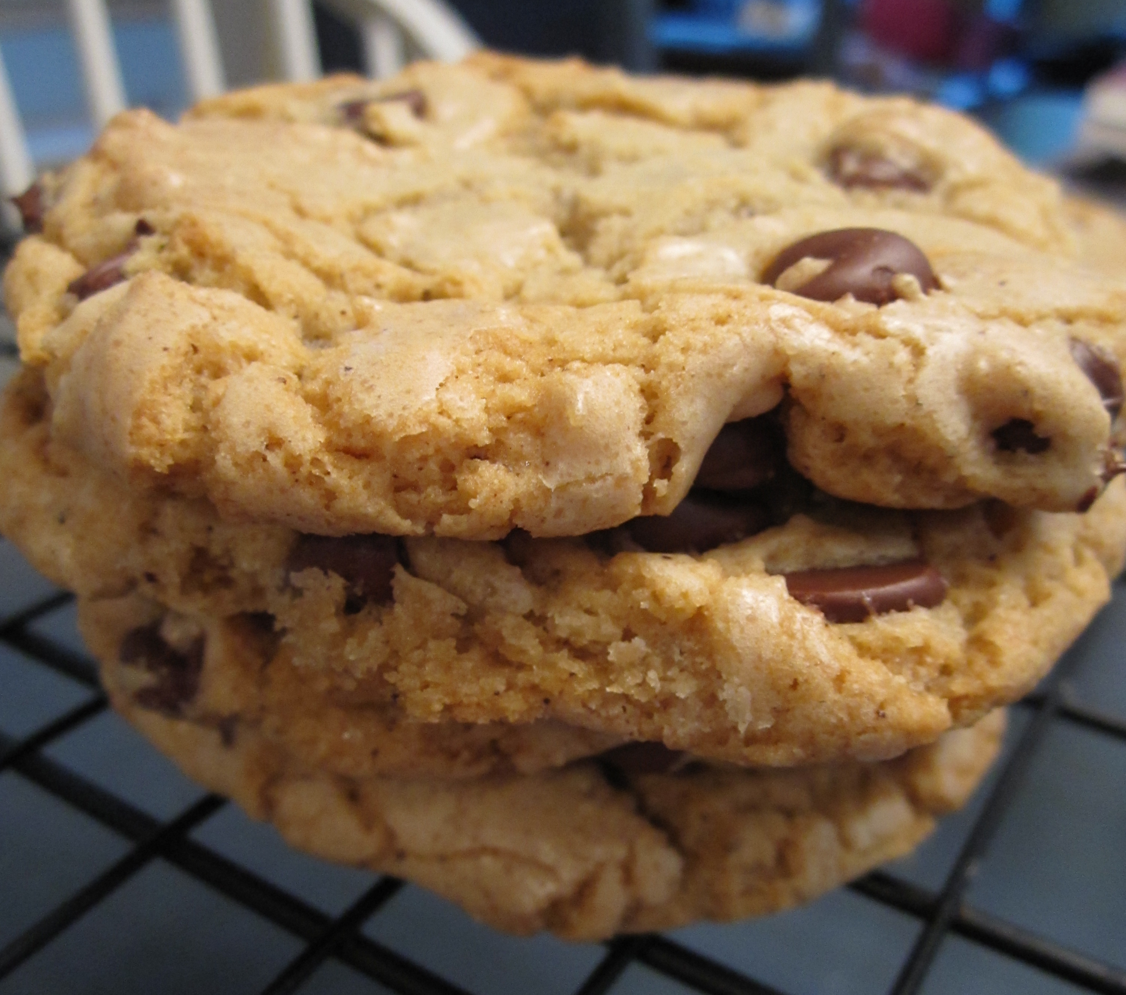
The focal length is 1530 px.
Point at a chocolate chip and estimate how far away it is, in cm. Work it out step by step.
Position in the image: (855, 265)
Edge pixels: (767, 267), (929, 265)
Span in the image = sqrt((929 - 767)^2 + (267 - 265)^2) = 162 px
Physical span ≈ 1.2 cm
Distance from the camera = focal length * physical span / span in the image = 1530 * 1.2 / 162 = 11.3 cm
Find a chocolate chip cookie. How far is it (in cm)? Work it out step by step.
Position in the image: (591, 825)
Edge pixels: (118, 704), (956, 805)
Span in the image = sqrt((956 - 118)^2 + (805 - 704)^2) = 844 px
Physical span ≈ 7.1 cm
Distance from the camera = focal length * physical span / span in the image = 1530 * 7.1 / 844 = 12.9 cm
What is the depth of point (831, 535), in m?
0.12
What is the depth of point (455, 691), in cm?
11.2
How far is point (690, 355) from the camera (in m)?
0.11
